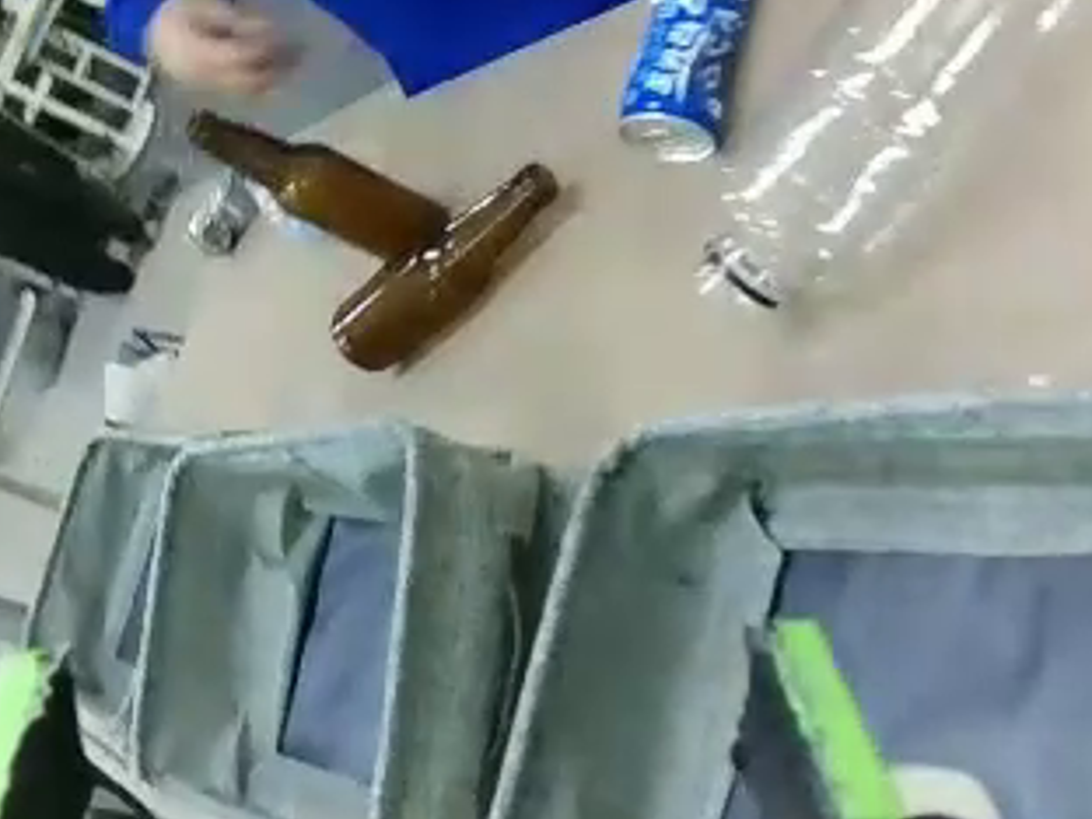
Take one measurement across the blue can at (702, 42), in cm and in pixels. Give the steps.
Real size ≈ 5.0 cm
Edge pixels: (647, 29), (739, 52)
Apparent size = √((739 - 647)² + (52 - 29)²) = 95 px
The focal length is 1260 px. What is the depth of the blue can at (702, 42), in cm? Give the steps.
Distance from the camera = focal length × real size / apparent size = 1260 × 5.0 / 95 = 66.3 cm
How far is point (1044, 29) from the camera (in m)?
0.477
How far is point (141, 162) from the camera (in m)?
5.099
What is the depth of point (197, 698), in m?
0.791
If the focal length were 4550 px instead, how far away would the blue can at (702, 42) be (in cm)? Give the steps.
Distance from the camera = focal length × real size / apparent size = 4550 × 5.0 / 95 = 239.5 cm
